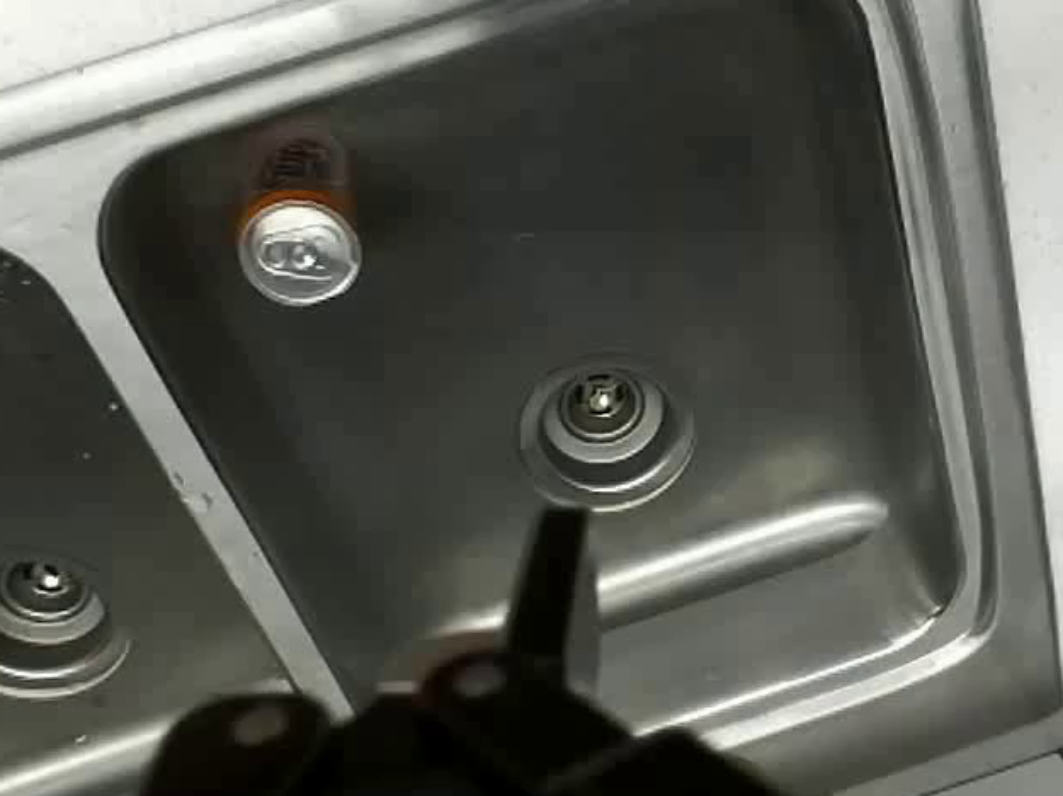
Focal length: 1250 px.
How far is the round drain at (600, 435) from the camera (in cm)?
78.4
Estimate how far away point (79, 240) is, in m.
0.535
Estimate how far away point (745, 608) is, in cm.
81.3
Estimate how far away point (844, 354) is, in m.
0.760
